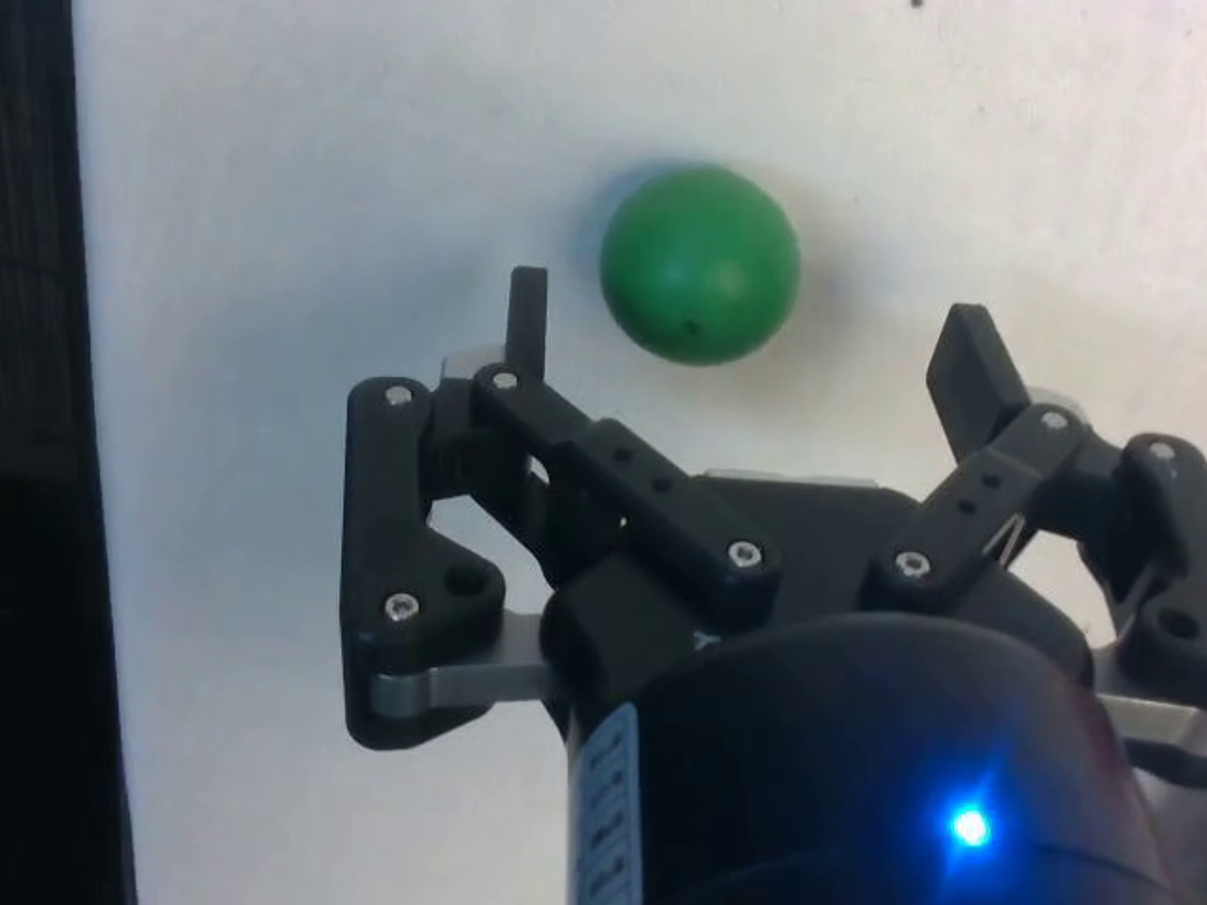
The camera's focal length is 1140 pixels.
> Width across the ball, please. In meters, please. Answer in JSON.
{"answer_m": 0.041}
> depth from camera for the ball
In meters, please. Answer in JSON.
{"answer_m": 0.234}
